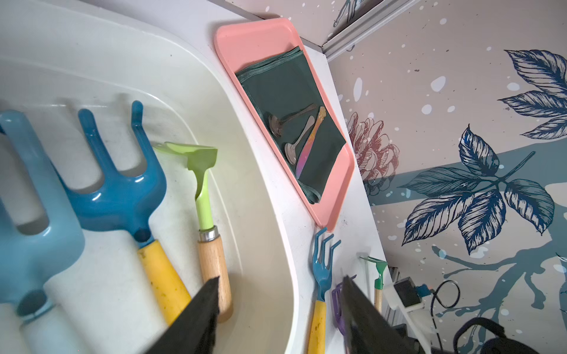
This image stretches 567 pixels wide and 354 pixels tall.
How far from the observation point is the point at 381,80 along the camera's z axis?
593 millimetres

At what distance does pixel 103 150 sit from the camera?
166 millimetres

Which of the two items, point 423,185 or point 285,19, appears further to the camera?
point 423,185

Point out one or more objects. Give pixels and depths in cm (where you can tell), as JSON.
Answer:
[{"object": "dark blue rake", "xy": [123, 189], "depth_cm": 16.7}, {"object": "light green hoe", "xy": [201, 171]}]

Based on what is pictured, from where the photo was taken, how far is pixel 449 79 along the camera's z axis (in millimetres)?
502

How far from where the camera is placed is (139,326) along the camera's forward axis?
163 mm

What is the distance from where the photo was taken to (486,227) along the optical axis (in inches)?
20.70

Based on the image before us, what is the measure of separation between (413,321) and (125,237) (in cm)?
38.5

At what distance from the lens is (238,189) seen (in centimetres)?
21.4

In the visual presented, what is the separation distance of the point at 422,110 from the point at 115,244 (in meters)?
0.690

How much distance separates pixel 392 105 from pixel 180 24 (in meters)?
0.572

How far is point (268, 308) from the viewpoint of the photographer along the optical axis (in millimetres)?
200

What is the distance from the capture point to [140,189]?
17.4cm

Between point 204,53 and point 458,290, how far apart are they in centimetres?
87.1

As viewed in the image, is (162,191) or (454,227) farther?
(454,227)

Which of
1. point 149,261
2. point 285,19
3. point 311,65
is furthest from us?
point 311,65

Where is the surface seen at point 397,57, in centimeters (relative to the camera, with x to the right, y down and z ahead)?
(33.0, -30.2, 55.6)

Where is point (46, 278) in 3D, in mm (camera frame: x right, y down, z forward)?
(-148, 63, 126)
